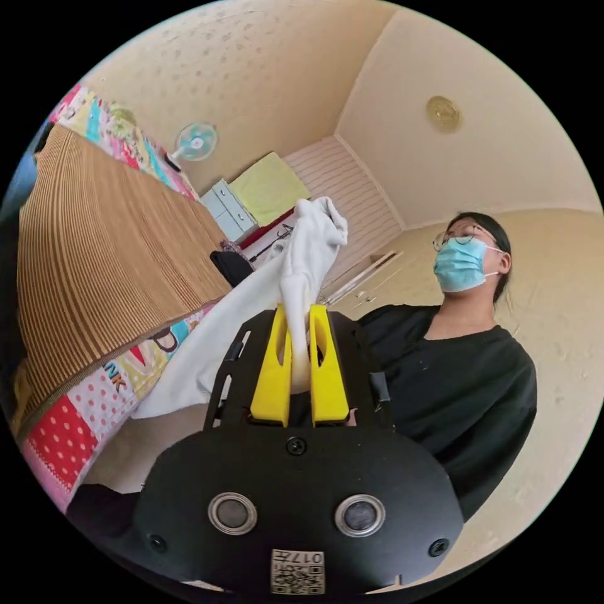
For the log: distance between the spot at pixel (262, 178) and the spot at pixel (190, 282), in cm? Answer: ~373.7 centimetres
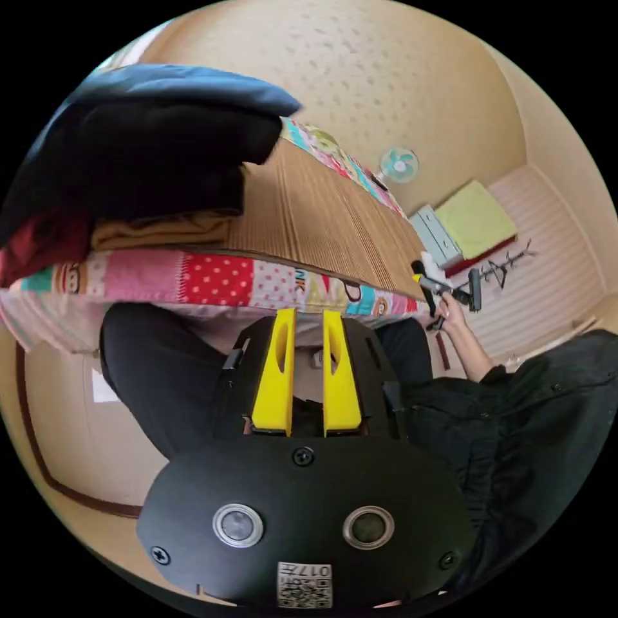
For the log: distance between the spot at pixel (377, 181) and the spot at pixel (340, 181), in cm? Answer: ~152.1 centimetres
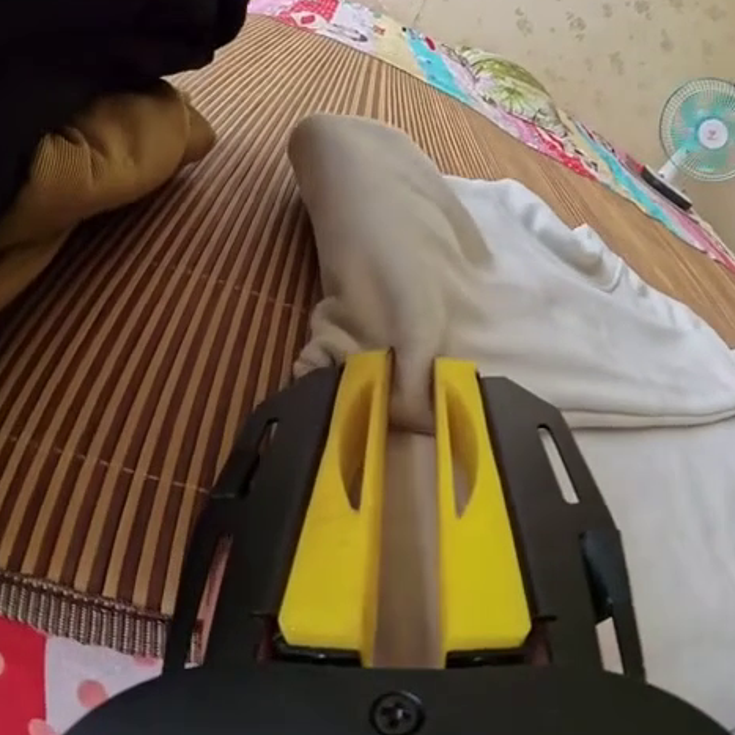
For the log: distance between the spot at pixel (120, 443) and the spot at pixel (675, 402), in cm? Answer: ~60.0 centimetres
